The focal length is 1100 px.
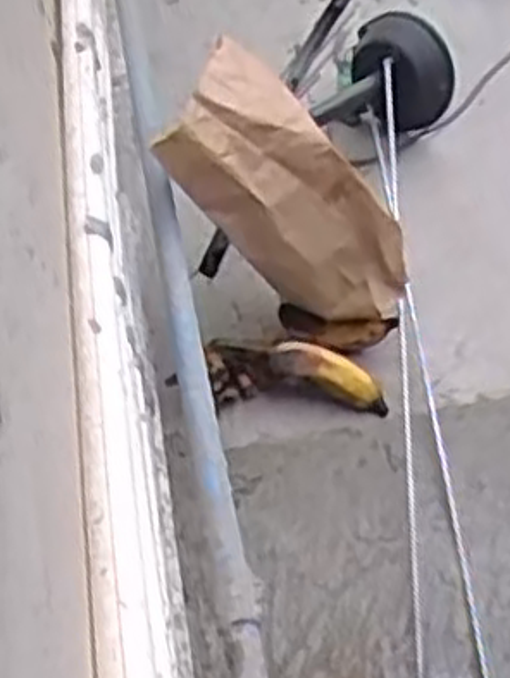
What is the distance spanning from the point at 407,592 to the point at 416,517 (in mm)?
64

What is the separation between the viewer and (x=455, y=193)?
1098mm

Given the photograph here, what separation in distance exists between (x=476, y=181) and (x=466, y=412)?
31.3 cm

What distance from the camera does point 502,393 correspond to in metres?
0.903

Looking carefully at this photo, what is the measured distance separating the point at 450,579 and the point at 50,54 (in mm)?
485

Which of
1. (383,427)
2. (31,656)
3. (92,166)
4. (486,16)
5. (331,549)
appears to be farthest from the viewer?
(486,16)

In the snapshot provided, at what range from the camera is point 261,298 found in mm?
1002

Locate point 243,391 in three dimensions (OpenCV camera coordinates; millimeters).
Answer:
(-10, 44, 916)

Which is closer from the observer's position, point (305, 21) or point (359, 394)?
point (359, 394)

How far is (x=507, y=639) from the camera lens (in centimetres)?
74.4

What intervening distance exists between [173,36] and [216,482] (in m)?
0.742

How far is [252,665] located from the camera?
0.599 meters

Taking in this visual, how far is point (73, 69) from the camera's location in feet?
2.626

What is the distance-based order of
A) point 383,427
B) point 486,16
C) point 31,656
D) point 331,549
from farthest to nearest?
point 486,16
point 383,427
point 331,549
point 31,656

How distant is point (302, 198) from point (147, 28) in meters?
0.471

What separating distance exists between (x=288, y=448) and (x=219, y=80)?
290 mm

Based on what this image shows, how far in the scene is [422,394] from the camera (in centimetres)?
90.3

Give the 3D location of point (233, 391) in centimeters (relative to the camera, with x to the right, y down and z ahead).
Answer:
(-1.8, 4.4, 90.8)

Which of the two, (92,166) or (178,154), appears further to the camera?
(178,154)

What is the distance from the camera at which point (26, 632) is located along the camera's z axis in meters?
0.340

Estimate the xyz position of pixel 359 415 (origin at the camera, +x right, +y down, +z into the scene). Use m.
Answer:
(0.083, 0.062, 0.891)

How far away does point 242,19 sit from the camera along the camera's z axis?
1.358 meters
